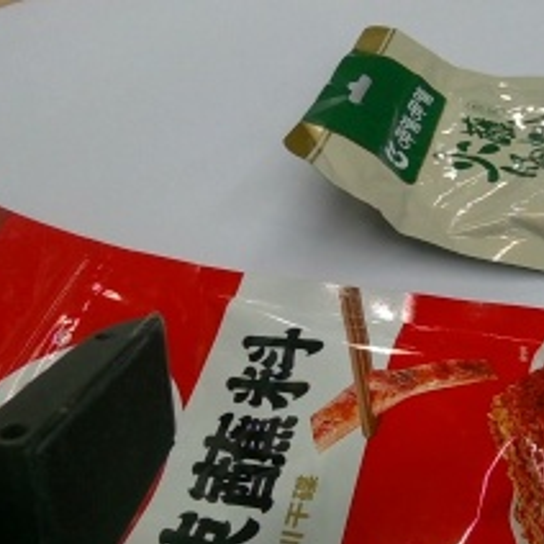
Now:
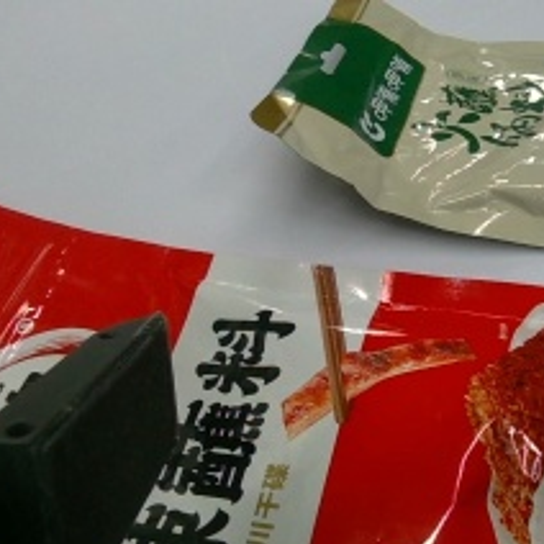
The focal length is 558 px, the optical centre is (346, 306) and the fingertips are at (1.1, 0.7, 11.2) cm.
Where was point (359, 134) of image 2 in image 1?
[384, 162]
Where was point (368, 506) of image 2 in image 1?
[395, 518]
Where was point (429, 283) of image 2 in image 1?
[452, 306]
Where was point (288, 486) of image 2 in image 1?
[317, 497]
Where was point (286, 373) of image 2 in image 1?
[314, 388]
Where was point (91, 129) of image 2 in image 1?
[126, 151]
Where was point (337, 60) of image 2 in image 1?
[363, 90]
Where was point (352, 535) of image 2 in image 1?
out of view
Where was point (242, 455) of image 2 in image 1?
[272, 466]
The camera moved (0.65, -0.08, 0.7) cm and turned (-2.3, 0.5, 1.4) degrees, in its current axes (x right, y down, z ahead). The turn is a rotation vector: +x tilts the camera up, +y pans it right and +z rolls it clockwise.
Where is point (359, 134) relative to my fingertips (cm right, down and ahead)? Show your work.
Match in image 1: (384, 162)
Lens distortion: small
Without the rotation = (384, 162) rotated by (2.3, -0.5, -1.4) degrees = (376, 137)
Parallax in x = 376 - 359 = 17 px
Pixels from centre = 376 - 346 = 30 px
Depth = (focal length × move right - pixels from centre × move ahead) / parallax = (558 × 0.65 - 30 × 0.7) / 17 = (362.7 - 21) / 17 = 341.7 / 17 = 20.1 cm
Right of the camera = (x - centre x) × depth / focal length = (359 - 346) × 20.1 / 558 = 0.5 cm
Down from the camera = (y - centre y) × depth / focal length = (134 - 306) × 20.1 / 558 = -6.2 cm
Offset = (right, down, depth) - fingertips = (0.5, -6.2, 20.1) - (1.1, 0.7, 11.2) = (-0.6, -6.9, 8.9) cm
If I closed now, would that point be between the fingertips? no
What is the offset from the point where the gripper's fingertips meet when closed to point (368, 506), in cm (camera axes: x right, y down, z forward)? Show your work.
Match in image 1: (395, 518)
Lens distortion: small
Without the rotation = (395, 518) rotated by (2.3, -0.5, -1.4) degrees = (394, 491)
Parallax in x = 394 - 368 = 26 px
Pixels from centre = 394 - 346 = 48 px
Depth = (focal length × move right - pixels from centre × move ahead) / parallax = (558 × 0.65 - 48 × 0.7) / 26 = (362.7 - 33.6) / 26 = 329.1 / 26 = 12.7 cm
Right of the camera = (x - centre x) × depth / focal length = (368 - 346) × 12.7 / 558 = 0.5 cm
Down from the camera = (y - centre y) × depth / focal length = (506 - 306) × 12.7 / 558 = 4.6 cm
Offset = (right, down, depth) - fingertips = (0.5, 4.6, 12.7) - (1.1, 0.7, 11.2) = (-0.6, 3.9, 1.5) cm
If I closed now, would that point be between the fingertips? no
